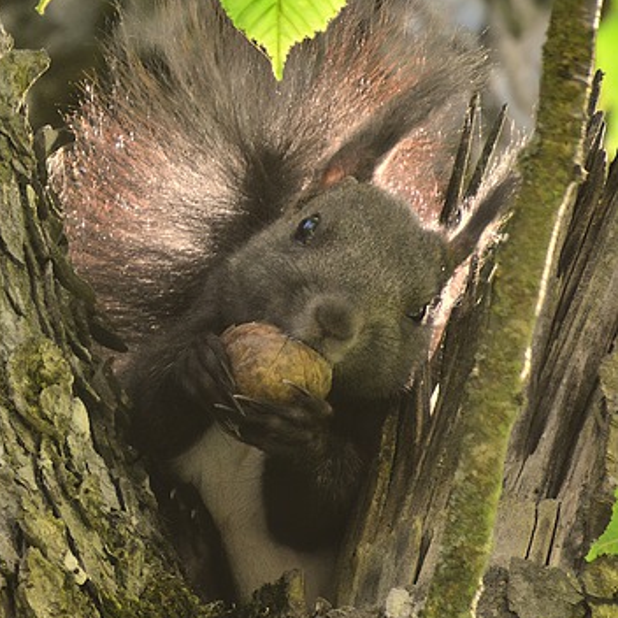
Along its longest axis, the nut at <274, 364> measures 0.038 meters.
